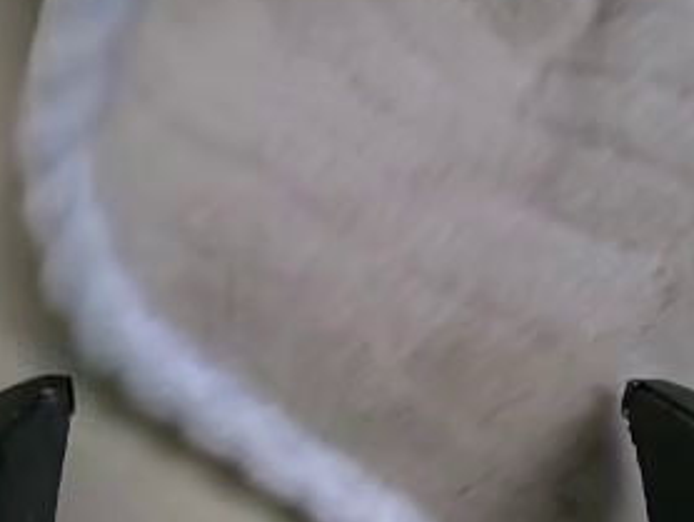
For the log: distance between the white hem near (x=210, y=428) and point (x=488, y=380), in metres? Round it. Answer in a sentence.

Measured point to point, the white hem near (x=210, y=428) and point (x=488, y=380) are 0.04 metres apart.

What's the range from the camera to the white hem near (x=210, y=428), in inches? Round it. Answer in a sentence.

The white hem near (x=210, y=428) has a depth from the camera of 5 inches.

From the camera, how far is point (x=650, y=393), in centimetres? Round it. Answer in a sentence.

The distance between the lens and point (x=650, y=393) is 12 centimetres.

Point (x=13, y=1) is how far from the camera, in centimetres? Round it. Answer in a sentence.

Point (x=13, y=1) sits 17 centimetres from the camera.

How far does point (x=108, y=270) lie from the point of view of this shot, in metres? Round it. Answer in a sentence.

The distance between the lens and point (x=108, y=270) is 0.13 metres.

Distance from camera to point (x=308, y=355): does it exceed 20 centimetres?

nope

